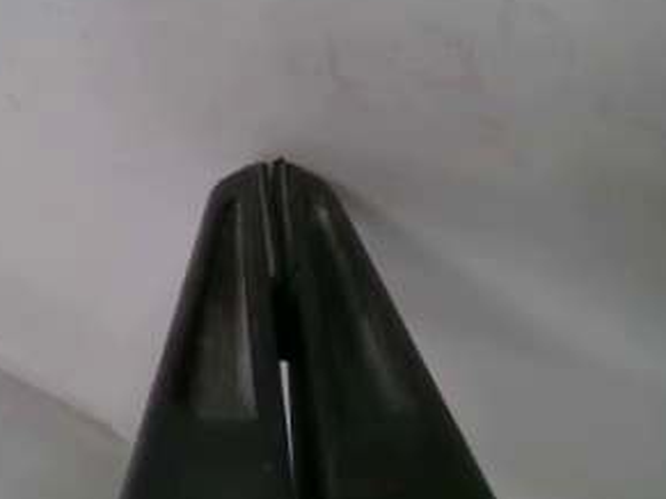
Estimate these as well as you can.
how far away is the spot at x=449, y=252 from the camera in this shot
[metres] approximately 0.178 metres
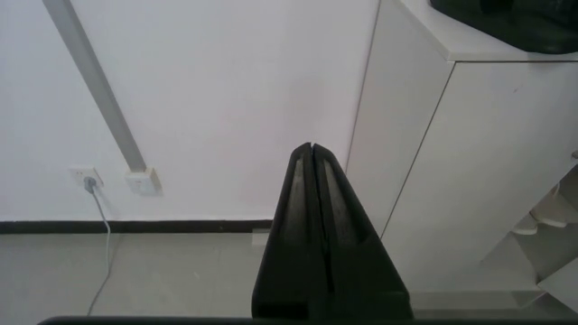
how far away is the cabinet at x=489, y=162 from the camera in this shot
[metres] approximately 0.386 metres
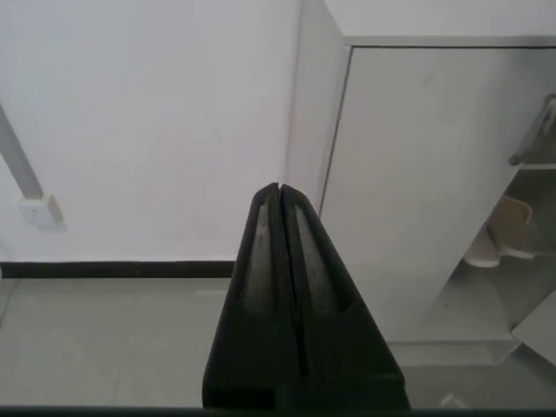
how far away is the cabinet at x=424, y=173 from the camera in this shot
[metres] approximately 0.460 metres
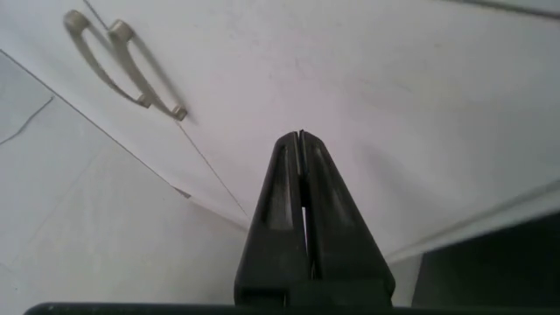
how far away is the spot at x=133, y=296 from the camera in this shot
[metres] approximately 0.778 metres
